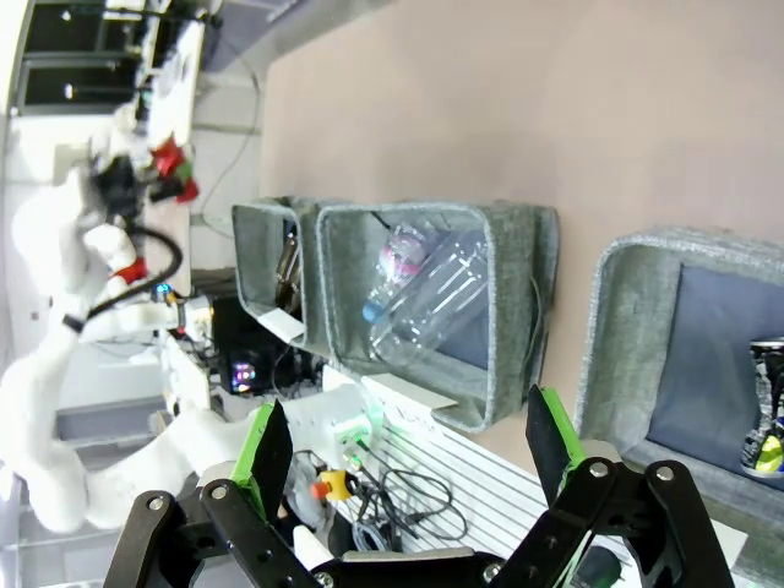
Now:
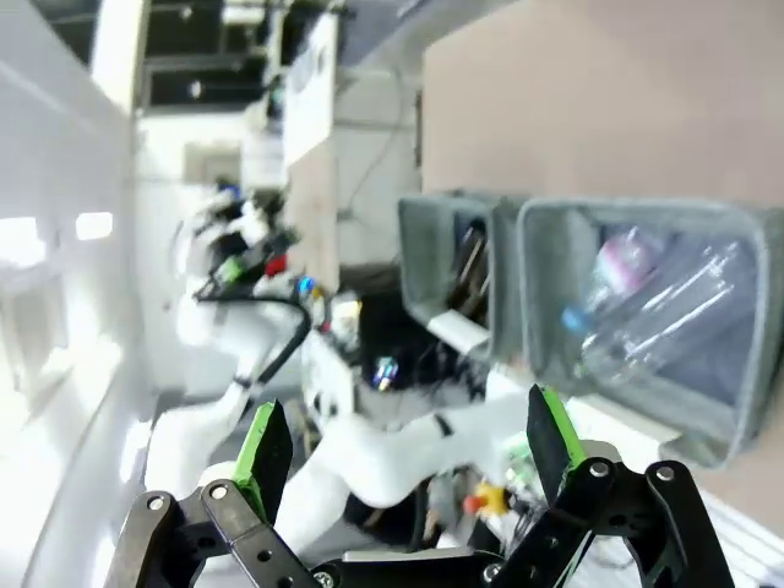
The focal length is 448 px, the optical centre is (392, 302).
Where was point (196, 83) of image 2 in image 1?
[69, 86]
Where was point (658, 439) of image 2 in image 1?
[431, 406]
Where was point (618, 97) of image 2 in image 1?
[413, 116]
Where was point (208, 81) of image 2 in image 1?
[81, 83]
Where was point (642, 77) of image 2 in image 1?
[433, 99]
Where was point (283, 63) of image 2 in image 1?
[154, 65]
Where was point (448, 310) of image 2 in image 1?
[277, 308]
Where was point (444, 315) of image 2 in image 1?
[272, 312]
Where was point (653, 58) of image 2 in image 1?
[444, 82]
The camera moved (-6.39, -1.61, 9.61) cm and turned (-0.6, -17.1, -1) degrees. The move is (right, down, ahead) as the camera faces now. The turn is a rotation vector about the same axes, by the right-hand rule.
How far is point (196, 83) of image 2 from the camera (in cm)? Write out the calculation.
Same point in image 1: (69, 86)
Lens distortion: too large to triangulate
Depth: about 455.3 cm
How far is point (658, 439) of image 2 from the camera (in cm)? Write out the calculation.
Same point in image 1: (431, 406)
Lens distortion: too large to triangulate
Depth: about 34.9 cm
